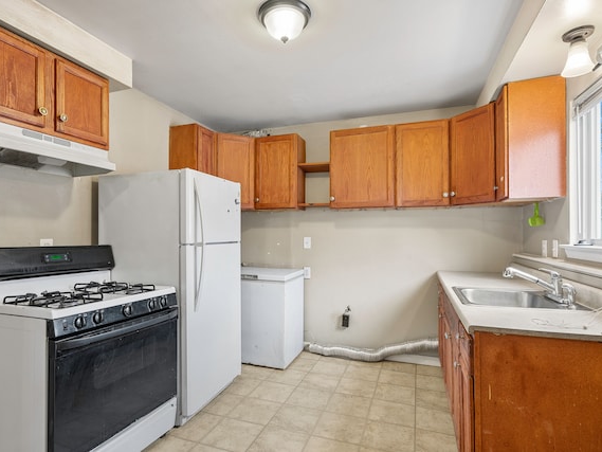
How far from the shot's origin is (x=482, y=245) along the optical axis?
3174 millimetres

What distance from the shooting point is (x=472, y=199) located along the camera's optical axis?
2.73 m

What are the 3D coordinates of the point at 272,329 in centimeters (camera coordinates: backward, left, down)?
(-312, 26, 94)

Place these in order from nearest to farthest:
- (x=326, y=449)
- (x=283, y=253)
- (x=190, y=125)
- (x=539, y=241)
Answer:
(x=326, y=449), (x=539, y=241), (x=190, y=125), (x=283, y=253)

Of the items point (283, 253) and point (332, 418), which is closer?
point (332, 418)

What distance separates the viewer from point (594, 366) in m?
1.29

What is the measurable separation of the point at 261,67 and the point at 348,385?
2546mm

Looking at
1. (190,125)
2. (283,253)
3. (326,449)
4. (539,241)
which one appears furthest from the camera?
(283,253)

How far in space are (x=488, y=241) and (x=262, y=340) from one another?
7.30ft

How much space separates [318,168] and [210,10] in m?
1.93

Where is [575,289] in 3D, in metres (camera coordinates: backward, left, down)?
(-1.81, -1.40, 0.33)

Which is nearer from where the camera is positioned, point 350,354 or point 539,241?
point 539,241

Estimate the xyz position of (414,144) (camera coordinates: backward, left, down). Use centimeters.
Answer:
(-305, -99, -71)

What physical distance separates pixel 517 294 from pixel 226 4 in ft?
7.71

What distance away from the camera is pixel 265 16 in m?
1.83

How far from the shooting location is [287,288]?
10.4ft

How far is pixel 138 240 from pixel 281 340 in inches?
60.6

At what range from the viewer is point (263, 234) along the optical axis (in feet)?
12.6

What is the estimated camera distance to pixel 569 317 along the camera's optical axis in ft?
5.04

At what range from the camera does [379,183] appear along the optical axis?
10.3 ft

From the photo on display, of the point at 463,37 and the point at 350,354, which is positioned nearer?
the point at 463,37

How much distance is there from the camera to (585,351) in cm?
129

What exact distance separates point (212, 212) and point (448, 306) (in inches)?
67.4
